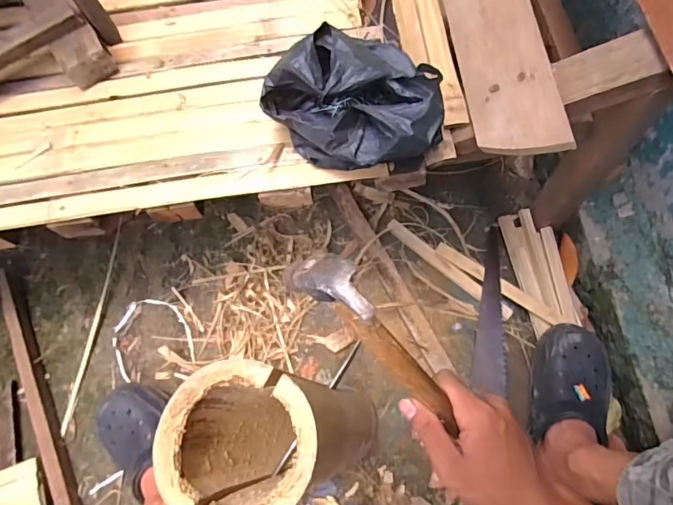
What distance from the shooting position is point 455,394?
0.38 m

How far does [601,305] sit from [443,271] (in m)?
0.27

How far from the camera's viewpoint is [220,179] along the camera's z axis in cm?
61.6

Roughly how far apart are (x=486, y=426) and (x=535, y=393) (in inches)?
18.07

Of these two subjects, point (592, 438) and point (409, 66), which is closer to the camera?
point (409, 66)

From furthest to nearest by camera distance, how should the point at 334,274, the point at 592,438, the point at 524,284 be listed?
1. the point at 524,284
2. the point at 592,438
3. the point at 334,274

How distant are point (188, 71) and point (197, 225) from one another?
0.36m

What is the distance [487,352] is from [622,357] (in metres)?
0.21

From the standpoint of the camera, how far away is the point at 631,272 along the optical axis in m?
0.73

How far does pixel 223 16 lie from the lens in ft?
2.32

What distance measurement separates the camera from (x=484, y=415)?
35.9 cm

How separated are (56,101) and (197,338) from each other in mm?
438

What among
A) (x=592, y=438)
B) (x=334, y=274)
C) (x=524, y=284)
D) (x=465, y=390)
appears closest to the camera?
(x=334, y=274)

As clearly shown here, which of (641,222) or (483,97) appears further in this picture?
(641,222)

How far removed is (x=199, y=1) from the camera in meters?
0.74

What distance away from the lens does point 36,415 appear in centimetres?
84.8

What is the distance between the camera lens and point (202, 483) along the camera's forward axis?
0.40 metres

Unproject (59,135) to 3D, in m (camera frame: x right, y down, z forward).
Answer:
(-0.363, -0.155, 0.664)

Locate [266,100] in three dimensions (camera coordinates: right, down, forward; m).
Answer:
(-0.080, -0.178, 0.566)

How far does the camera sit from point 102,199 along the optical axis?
0.62m

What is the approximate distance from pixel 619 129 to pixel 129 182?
0.62 metres

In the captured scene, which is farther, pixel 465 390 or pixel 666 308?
pixel 666 308

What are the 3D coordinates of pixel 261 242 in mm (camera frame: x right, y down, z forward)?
(-140, -20, 937)
